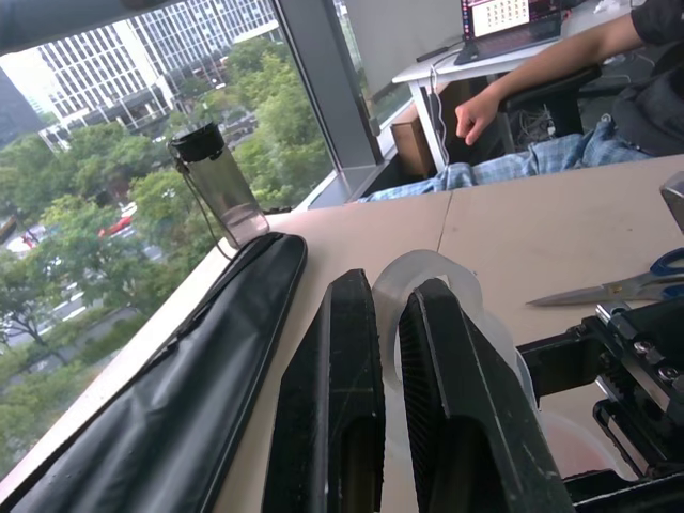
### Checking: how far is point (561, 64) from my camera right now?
853 millimetres

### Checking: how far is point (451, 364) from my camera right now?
65 millimetres

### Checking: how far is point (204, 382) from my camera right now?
349 millimetres

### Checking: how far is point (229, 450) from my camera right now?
311 millimetres

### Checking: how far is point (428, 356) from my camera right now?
68 millimetres

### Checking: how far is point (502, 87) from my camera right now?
884 millimetres

